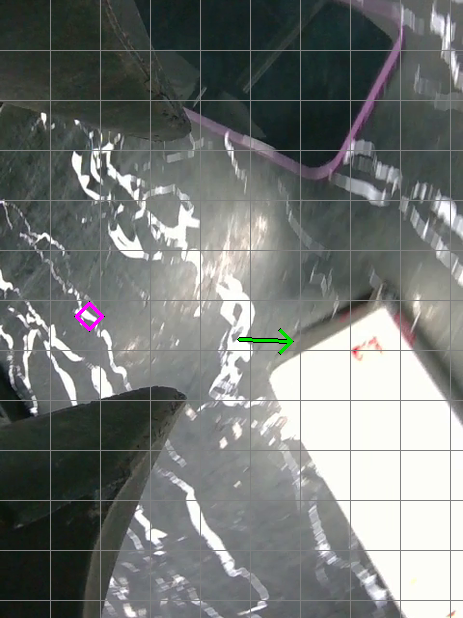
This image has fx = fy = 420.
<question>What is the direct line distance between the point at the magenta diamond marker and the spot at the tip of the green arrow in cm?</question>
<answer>~12.8 centimetres</answer>
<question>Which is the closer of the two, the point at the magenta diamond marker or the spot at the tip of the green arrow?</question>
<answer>the spot at the tip of the green arrow</answer>
